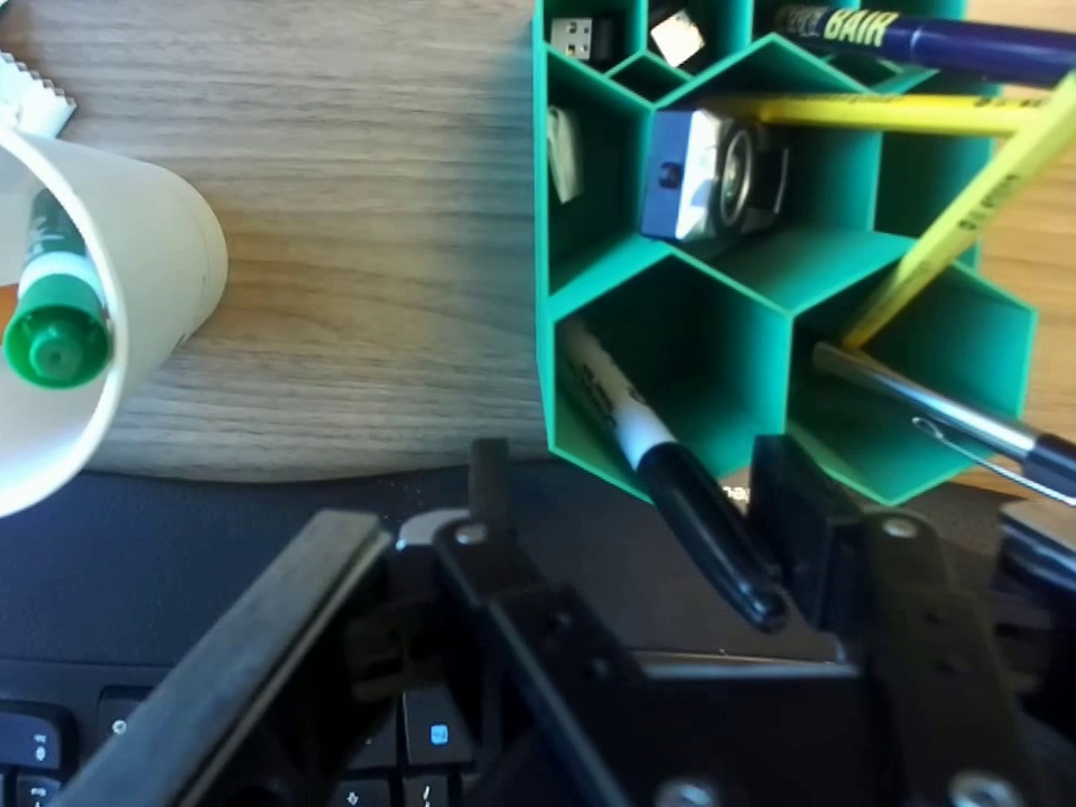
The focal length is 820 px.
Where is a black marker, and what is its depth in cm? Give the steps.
Pixel: (679, 489)
Edges: (647, 493), (696, 457)
Apparent size = sqrt((696 - 647)^2 + (493 - 457)^2) = 61 px
Actual size ≈ 1.3 cm
Distance from the camera = focal length * actual size / apparent size = 820 * 1.3 / 61 = 17.5 cm
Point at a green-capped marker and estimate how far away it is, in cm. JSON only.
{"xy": [58, 314], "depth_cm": 15.6}
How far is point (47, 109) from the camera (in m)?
0.25
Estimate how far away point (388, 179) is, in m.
0.26
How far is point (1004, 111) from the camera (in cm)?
16.0
